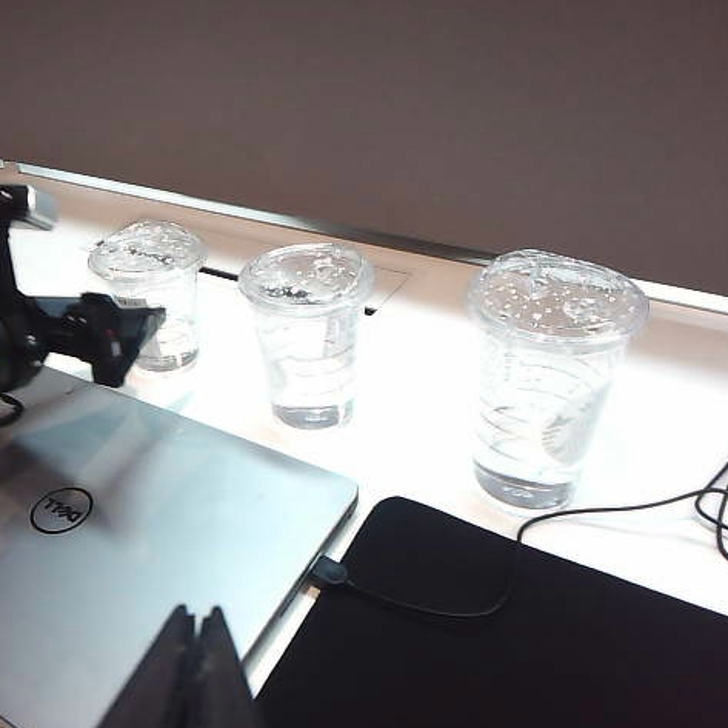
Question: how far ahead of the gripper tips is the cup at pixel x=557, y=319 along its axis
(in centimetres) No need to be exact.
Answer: 28 cm

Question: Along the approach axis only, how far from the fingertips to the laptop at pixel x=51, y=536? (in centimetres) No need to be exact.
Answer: 26 cm

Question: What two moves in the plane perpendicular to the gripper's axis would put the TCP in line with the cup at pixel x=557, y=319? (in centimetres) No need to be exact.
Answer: 16 cm to the right, 10 cm down

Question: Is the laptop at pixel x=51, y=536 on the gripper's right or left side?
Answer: left

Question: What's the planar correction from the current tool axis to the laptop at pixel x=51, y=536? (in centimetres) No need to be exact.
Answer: 13 cm to the left, 24 cm down

